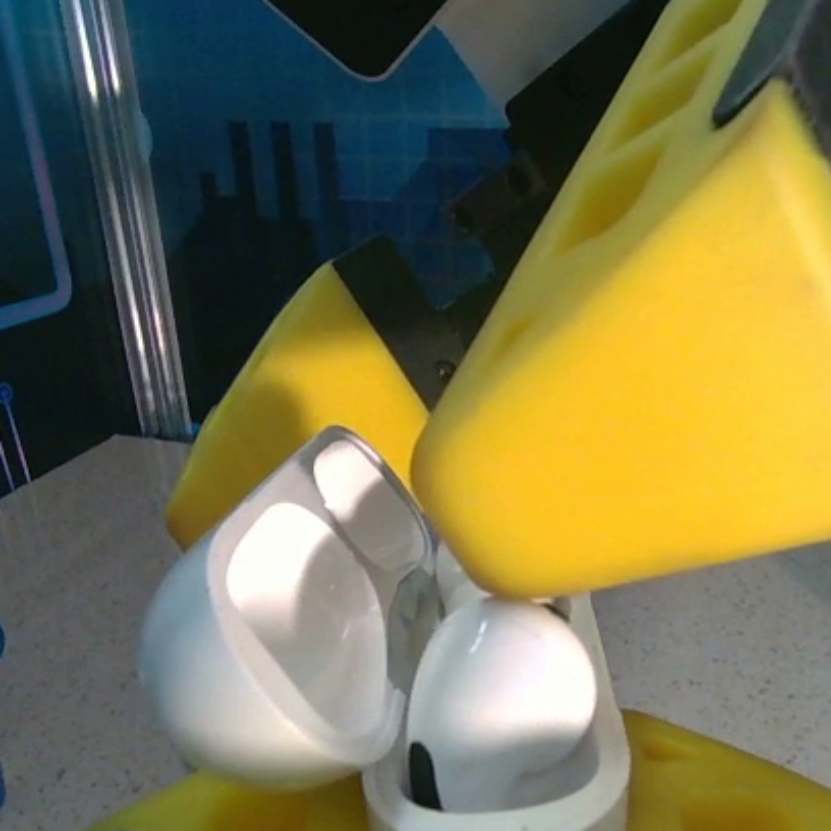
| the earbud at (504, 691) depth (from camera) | 5.5 centimeters |
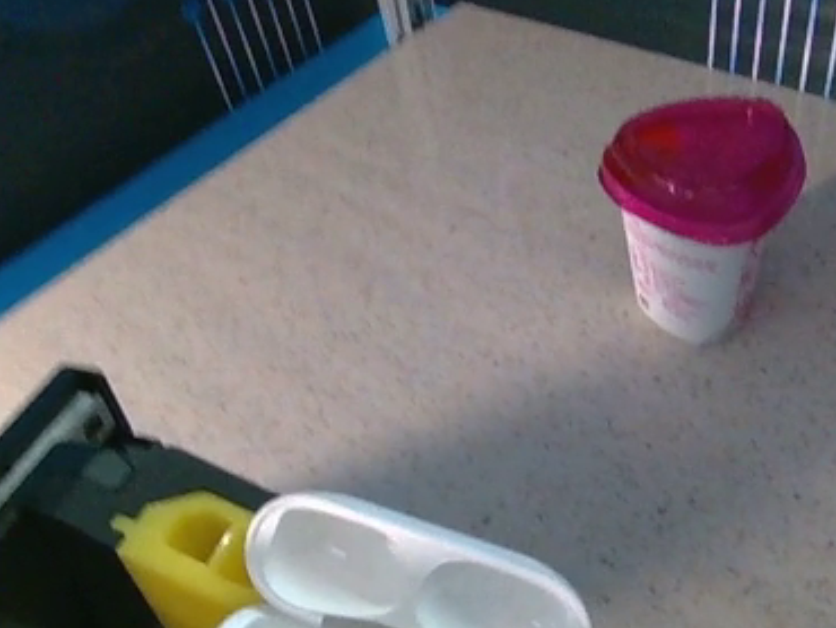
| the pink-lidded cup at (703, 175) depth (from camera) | 42.0 centimeters |
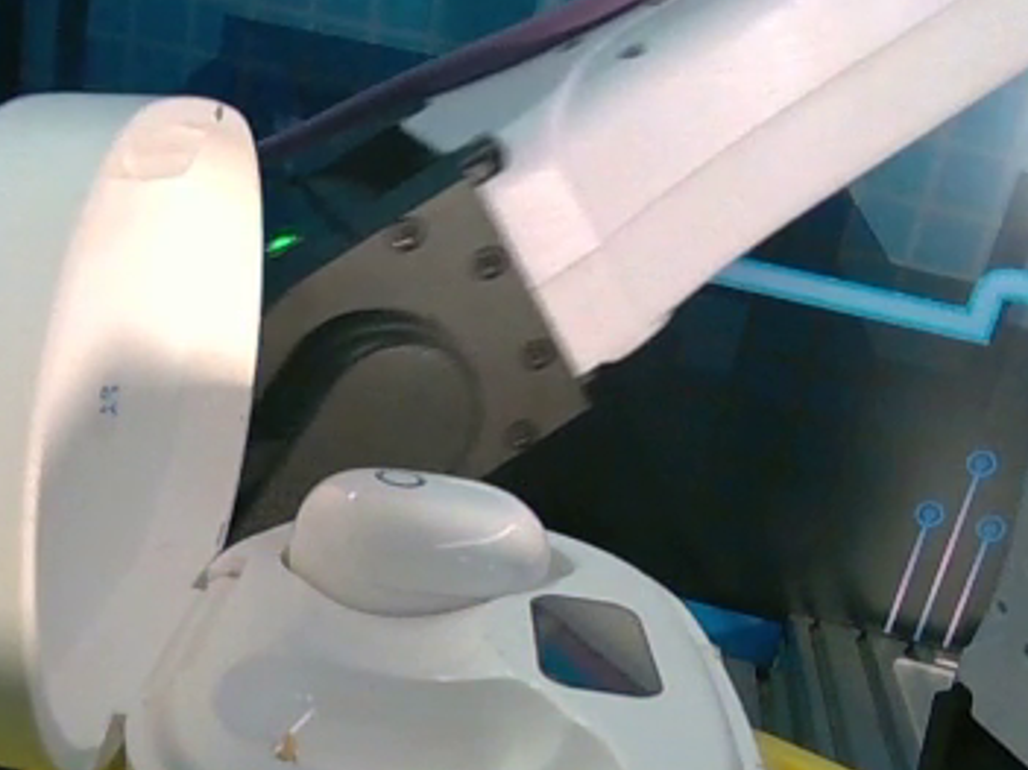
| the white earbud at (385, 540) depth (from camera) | 7.9 centimeters |
